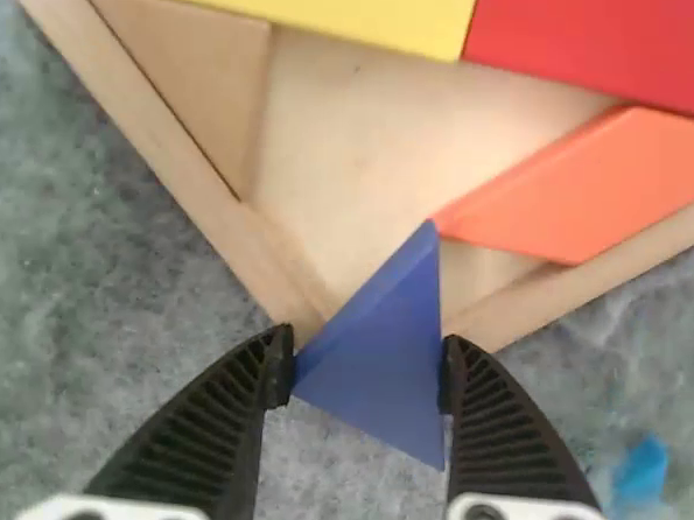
Q: Looking at this photo, what's the depth of the blue triangle @ [388, 330]? Answer in a sentence.
A: The camera is 109mm from the blue triangle @ [388, 330].
Q: Checking: how far is the plain wood-coloured triangle @ [190, 62] from my camera right now? Answer in a sentence.
A: It's about 99mm away.
Q: Let me know the depth of the orange parallelogram @ [575, 201]. Tell me briefly.
A: Roughly 109mm from the viewpoint.
Q: What's the depth of the surface at [144, 231] in this frame? Tell me briefly.
A: Looks like 120mm.
